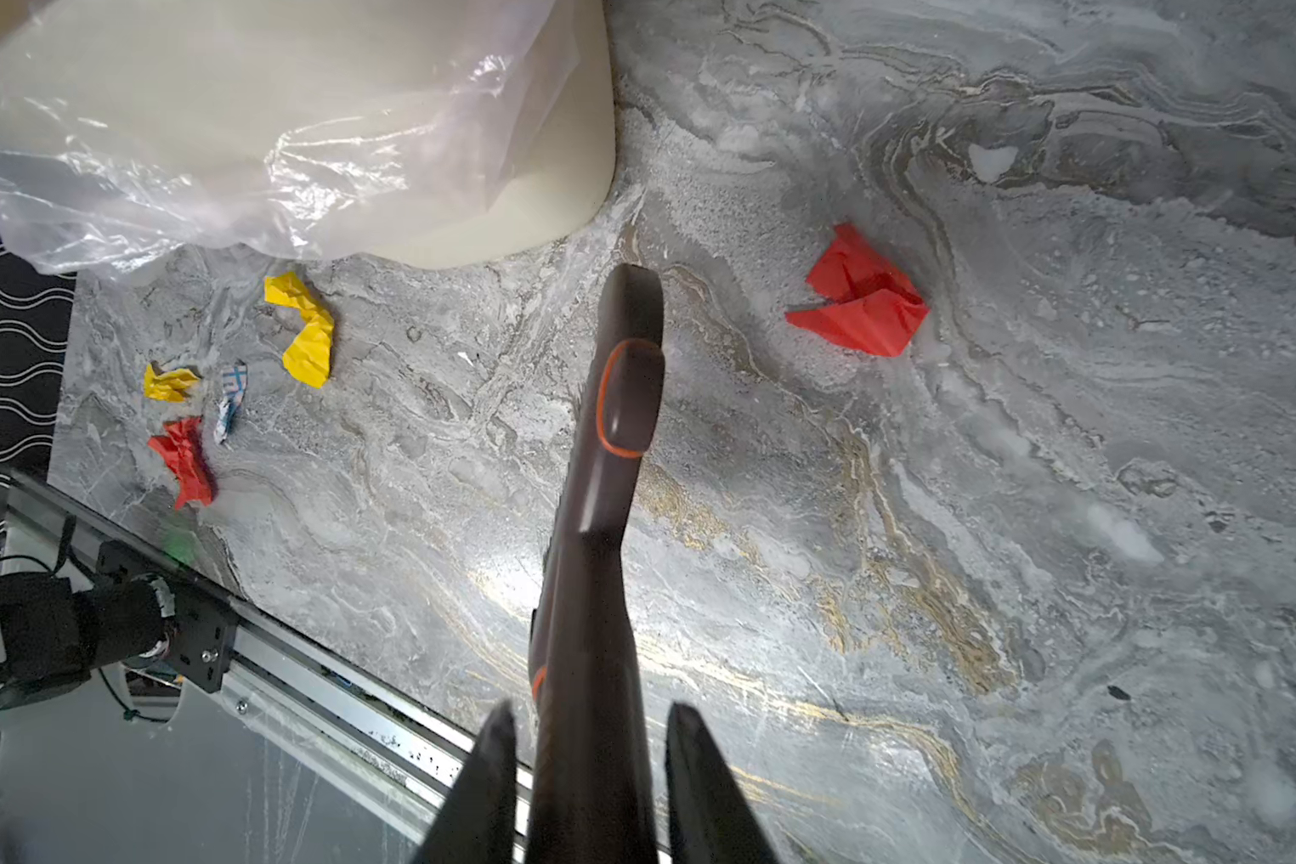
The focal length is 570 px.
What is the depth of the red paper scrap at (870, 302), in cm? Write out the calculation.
True span ≈ 6.1 cm
Edges: (813, 269), (916, 329)
Span in pixels = √((916 - 813)² + (329 - 269)²) = 119 px
Distance = focal length · true span / span in pixels = 570 · 6.1 / 119 = 29.2 cm
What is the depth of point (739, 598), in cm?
33.3
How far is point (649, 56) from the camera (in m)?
0.364
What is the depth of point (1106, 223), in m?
0.270
